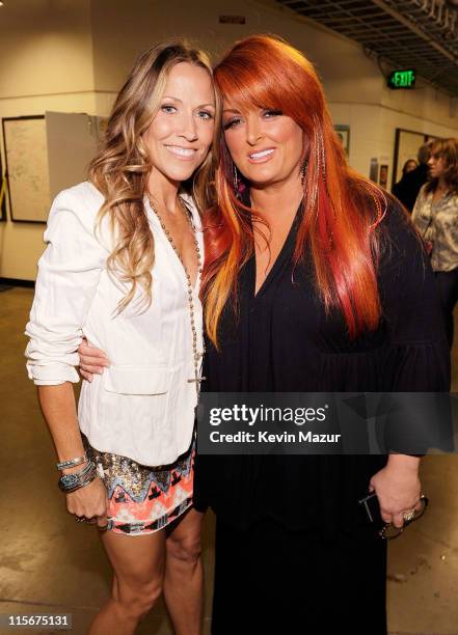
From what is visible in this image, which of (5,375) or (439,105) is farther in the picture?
(439,105)

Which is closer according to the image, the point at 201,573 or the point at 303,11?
the point at 201,573

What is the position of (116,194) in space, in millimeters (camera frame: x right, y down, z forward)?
(-274, -300, 1283)

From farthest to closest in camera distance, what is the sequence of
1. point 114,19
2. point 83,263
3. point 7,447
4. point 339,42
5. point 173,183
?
point 339,42, point 114,19, point 7,447, point 173,183, point 83,263

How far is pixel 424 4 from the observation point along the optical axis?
6086 mm

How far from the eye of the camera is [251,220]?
5.01ft

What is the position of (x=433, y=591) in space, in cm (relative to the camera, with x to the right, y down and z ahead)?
(80, 108, 207)

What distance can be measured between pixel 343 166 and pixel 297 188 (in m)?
0.13

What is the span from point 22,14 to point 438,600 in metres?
7.20

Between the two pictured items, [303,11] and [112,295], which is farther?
[303,11]

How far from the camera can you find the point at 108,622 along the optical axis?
1477mm

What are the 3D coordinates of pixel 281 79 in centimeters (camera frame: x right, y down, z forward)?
(13, -59, 131)

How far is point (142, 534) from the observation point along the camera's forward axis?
139 cm

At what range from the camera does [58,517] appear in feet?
8.32

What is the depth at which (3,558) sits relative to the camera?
2246mm

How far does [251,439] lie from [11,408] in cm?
279

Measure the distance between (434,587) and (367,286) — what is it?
4.89 ft

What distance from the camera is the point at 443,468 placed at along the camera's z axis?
2.92 meters

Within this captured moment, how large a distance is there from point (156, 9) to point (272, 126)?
5973 mm

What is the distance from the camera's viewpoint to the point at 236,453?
1457 mm

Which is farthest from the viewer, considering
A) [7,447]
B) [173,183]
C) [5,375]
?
[5,375]

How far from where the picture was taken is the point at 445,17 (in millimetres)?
6914

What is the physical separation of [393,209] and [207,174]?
1.97ft
